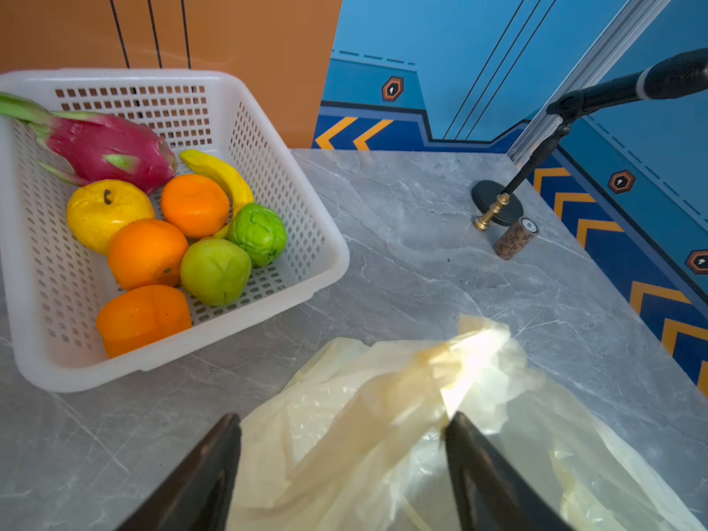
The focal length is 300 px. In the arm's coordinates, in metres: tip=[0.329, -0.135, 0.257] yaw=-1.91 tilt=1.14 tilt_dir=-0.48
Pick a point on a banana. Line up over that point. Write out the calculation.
Banana: pixel (220, 175)
Where the gripper would land: (270, 478)
Error right in the picture ~ -0.121 m
Error up in the picture ~ 0.324 m
Picture right, in the arm's axes = (cos(yaw), sin(yaw)) = (cos(-1.91), sin(-1.91)) = (-0.333, -0.943)
Picture up, in the arm's axes = (-sin(yaw), cos(yaw)) = (0.943, -0.333)
Move = error right * picture right + error up * picture up = -0.121 * (-0.333, -0.943) + 0.324 * (0.943, -0.333) = (0.346, 0.006) m
Goal = tip + move = (0.329, -0.135) + (0.346, 0.006) = (0.675, -0.129) m
Length of the move = sqrt(0.346**2 + 0.006**2) = 0.346 m
Lined up already (within 0.02 m)? 0.346 >= 0.02, so no
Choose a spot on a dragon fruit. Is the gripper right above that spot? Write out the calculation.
Dragon fruit: pixel (109, 146)
Where the gripper would land: (270, 478)
Error right in the picture ~ -0.222 m
Error up in the picture ~ 0.274 m
Picture right, in the arm's axes = (cos(yaw), sin(yaw)) = (cos(-1.91), sin(-1.91)) = (-0.333, -0.943)
Picture up, in the arm's axes = (-sin(yaw), cos(yaw)) = (0.943, -0.333)
Move = error right * picture right + error up * picture up = -0.222 * (-0.333, -0.943) + 0.274 * (0.943, -0.333) = (0.332, 0.118) m
Goal = tip + move = (0.329, -0.135) + (0.332, 0.118) = (0.661, -0.017) m
Length of the move = sqrt(0.332**2 + 0.118**2) = 0.352 m
Lined up (within 0.02 m)? 0.352 >= 0.02, so no
